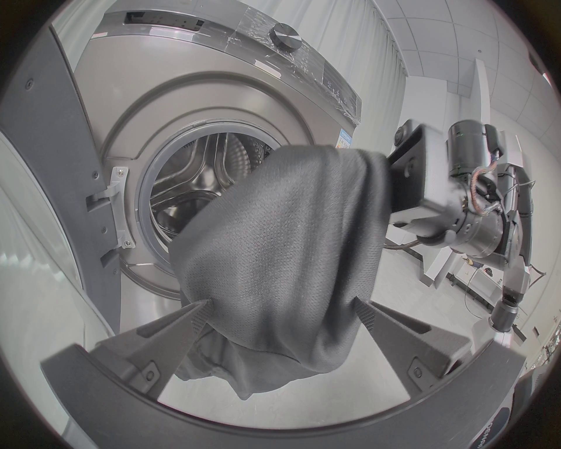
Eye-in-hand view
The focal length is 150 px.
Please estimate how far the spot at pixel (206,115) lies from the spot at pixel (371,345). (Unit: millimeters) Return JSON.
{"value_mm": 970}
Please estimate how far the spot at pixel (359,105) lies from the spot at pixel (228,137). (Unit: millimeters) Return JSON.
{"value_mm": 431}
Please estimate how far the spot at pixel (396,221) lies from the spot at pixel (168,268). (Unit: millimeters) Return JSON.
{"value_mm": 349}
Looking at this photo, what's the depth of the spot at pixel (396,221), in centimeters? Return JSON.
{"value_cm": 9.5}
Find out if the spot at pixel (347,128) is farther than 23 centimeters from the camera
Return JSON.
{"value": true}
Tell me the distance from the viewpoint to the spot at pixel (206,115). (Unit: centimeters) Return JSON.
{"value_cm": 18.1}
